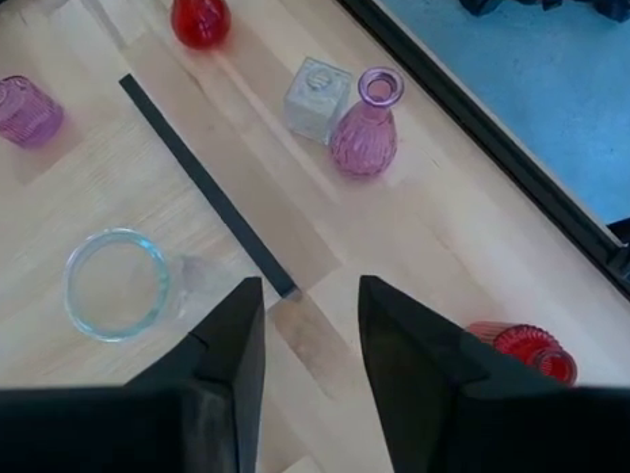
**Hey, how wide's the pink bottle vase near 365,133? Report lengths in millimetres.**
49 mm.

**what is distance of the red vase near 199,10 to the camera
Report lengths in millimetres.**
479 mm.

